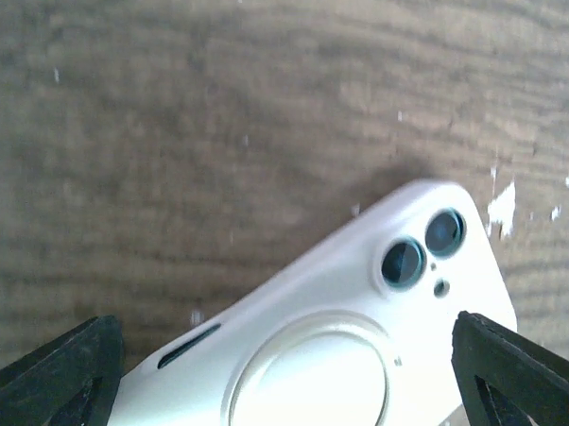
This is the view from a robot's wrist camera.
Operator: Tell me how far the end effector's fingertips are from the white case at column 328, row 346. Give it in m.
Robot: 0.025
